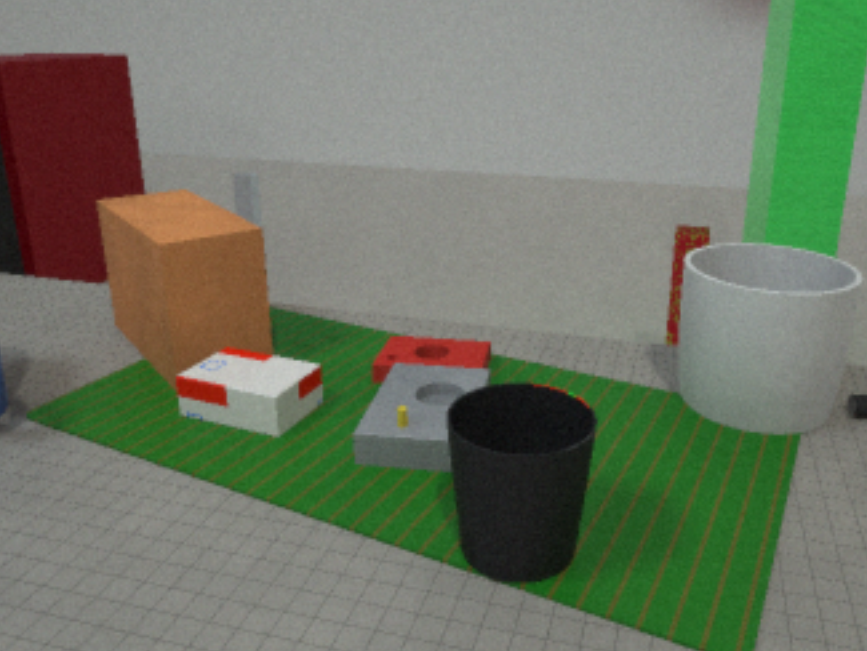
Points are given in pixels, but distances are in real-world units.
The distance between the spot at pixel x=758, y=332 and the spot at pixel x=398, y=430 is 20.2 centimetres.
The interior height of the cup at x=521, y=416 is 5.9 centimetres.
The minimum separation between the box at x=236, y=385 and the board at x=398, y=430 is 3.9 centimetres.
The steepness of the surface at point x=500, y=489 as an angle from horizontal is 85°.
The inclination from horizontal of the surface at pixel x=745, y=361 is 87°.
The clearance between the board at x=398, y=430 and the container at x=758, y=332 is 11.8 centimetres.
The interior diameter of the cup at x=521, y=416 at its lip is 6.1 centimetres.
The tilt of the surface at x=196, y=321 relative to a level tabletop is 90°.
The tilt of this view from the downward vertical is 68°.
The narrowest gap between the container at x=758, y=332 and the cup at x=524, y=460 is 12.9 centimetres.
